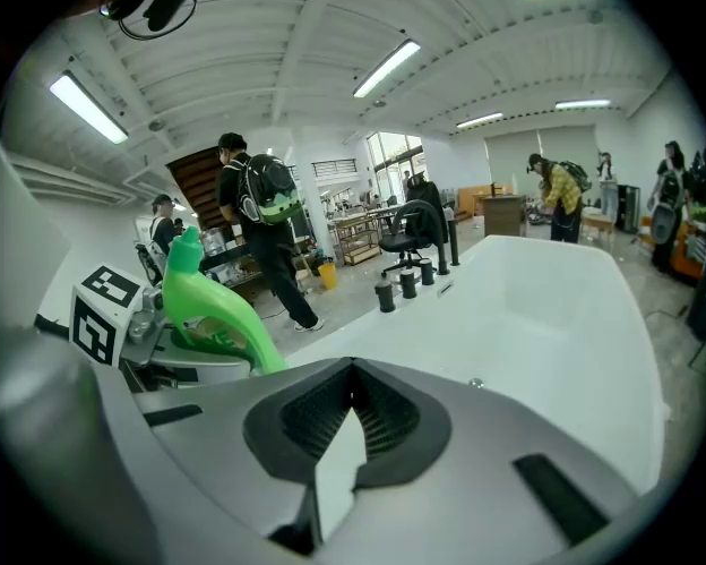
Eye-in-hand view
Straight-line distance, the office chair at (418,234) to the spot at pixel (496,219)? Answer in meters. 1.1
Length of the straight line joining the spot at pixel (384,287) and the bottle at (208,302)? Answer in meters. 0.4
How far apart, point to point, are the spot at pixel (367,292) and the spot at pixel (412,311)? Answer in meters. 1.3
Q: distance between the spot at pixel (430,193) and the spot at pixel (251,339)? Answer in meters. 1.8
Determine whether the bottle at (208,302) is positioned farther from the camera than the spot at pixel (430,193). Reply YES or NO. NO
In terms of depth, which comes first from the camera: the spot at pixel (384,287) or the office chair at (418,234)? spot at pixel (384,287)
depth of the spot at pixel (204,222)
Answer in meters. 2.9
Guess how far the spot at pixel (412,311) is from the lens. Answer in meters. 0.5
